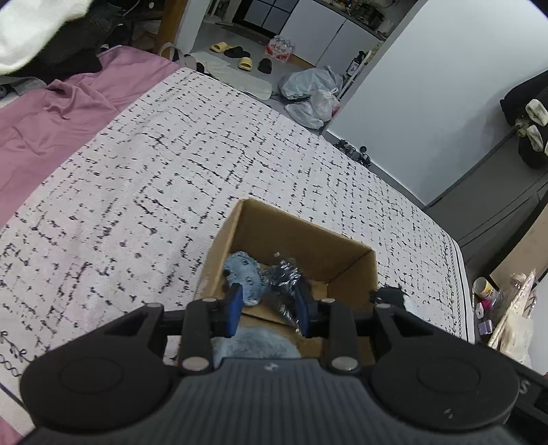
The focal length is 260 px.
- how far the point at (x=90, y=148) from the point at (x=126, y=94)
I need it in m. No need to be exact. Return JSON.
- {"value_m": 0.16}
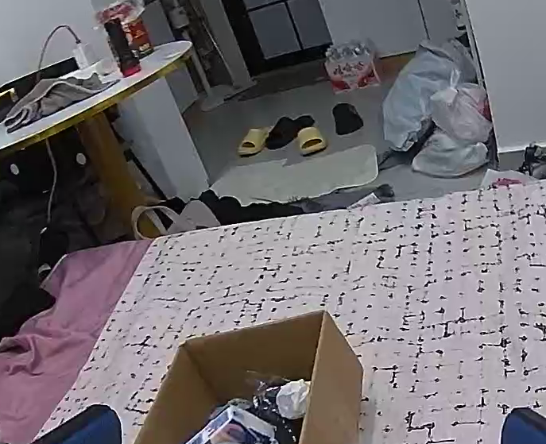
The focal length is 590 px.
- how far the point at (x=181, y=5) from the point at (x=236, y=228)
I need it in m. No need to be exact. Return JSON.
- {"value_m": 2.73}
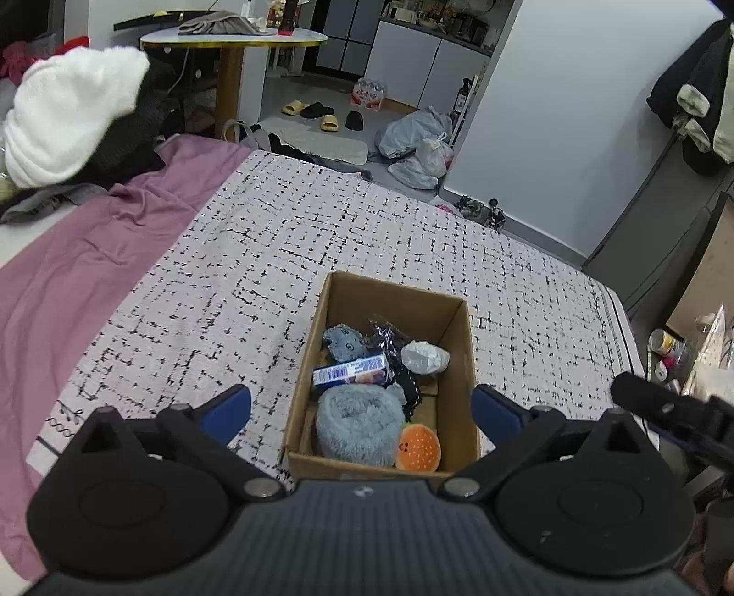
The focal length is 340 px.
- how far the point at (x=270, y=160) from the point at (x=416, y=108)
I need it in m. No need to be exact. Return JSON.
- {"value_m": 2.19}
